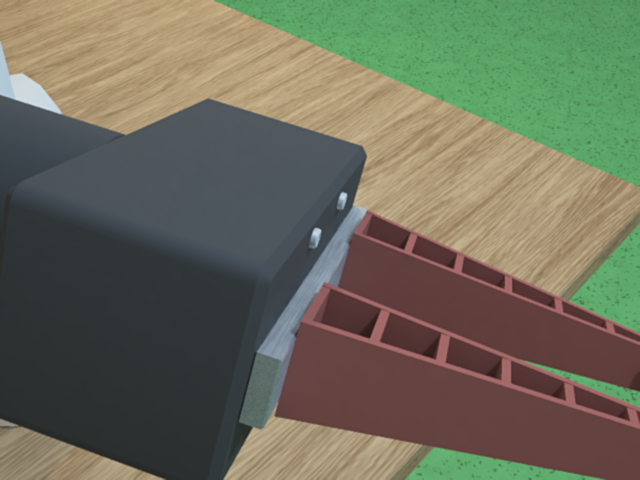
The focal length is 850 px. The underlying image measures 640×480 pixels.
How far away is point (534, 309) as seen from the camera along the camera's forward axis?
0.237 m

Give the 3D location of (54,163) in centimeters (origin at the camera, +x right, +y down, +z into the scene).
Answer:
(-6.7, -1.9, 21.5)

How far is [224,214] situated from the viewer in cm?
18.5

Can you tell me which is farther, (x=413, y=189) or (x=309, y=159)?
(x=413, y=189)

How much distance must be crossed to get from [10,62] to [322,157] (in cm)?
94.1

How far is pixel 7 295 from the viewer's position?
17.8cm

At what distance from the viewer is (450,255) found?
0.256m

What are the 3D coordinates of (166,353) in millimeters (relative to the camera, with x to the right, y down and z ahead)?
(-32, 23, 174)

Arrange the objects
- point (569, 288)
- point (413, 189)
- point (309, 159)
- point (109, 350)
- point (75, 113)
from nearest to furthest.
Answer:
point (109, 350) → point (309, 159) → point (569, 288) → point (413, 189) → point (75, 113)

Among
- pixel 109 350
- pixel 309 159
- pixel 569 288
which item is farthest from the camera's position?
pixel 569 288

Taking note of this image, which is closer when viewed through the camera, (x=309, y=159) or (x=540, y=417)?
(x=540, y=417)

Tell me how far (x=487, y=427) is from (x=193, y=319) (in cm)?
7.1

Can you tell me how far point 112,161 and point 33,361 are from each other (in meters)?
0.049

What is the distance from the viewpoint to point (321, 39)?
306.7cm

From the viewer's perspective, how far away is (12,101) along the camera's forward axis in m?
0.233

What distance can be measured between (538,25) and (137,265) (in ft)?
10.721

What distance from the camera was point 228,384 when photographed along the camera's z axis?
173 mm

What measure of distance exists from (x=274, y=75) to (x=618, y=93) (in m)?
2.083

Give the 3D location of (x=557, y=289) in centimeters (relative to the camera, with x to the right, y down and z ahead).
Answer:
(22.2, 4.6, 79.0)

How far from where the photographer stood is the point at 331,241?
0.794 ft

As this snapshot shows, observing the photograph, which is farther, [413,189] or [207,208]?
[413,189]

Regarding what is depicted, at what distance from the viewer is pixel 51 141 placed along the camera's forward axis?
0.219m

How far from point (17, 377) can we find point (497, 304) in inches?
5.08
